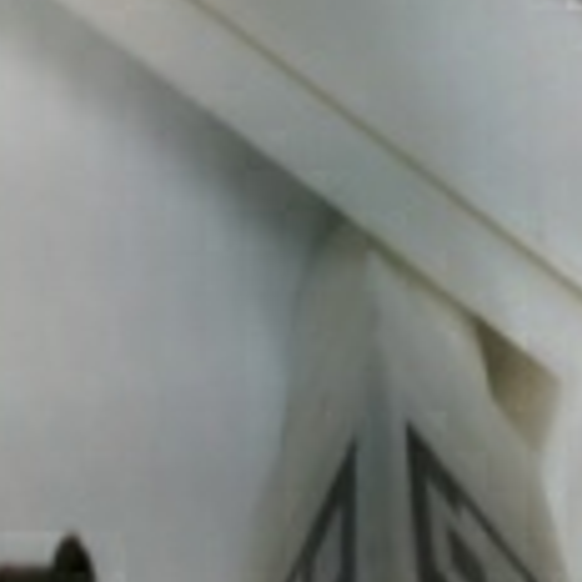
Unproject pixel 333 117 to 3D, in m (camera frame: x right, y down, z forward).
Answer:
(0.006, -0.013, 0.106)

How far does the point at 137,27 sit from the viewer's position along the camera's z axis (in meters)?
0.105

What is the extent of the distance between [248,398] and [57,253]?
3.5 cm

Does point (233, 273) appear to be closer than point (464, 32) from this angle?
No

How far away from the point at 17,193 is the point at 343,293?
0.202ft

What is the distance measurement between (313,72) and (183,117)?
36 mm

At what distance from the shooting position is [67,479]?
0.490 ft

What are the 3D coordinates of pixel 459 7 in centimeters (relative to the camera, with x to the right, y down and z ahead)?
(2.2, -2.1, 10.2)

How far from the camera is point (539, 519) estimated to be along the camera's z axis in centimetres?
10.3

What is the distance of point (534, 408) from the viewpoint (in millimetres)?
113

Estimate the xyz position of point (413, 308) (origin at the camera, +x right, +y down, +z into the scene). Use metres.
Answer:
(0.017, 0.001, 0.109)

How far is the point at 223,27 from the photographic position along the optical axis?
0.105 metres

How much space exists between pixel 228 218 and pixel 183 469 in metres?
0.028

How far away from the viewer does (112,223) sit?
139 mm

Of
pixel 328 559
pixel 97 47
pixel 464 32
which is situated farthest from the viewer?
pixel 97 47

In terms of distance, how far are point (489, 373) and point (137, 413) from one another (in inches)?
2.52

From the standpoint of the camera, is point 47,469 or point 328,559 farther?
point 47,469

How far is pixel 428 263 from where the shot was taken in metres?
0.109

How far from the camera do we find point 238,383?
5.64 inches

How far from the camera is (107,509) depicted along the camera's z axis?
15.0 centimetres

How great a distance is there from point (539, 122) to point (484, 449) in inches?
1.03

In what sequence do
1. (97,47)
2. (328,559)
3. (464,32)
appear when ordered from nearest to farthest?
1. (328,559)
2. (464,32)
3. (97,47)

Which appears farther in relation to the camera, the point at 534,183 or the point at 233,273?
the point at 233,273
